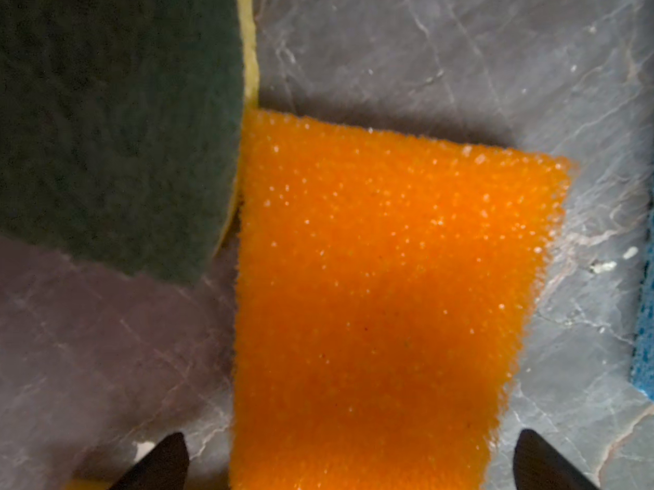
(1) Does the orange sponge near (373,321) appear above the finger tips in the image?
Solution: Yes.
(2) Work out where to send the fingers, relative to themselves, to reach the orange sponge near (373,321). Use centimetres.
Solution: About 1 cm right, 4 cm up and 0 cm forward.
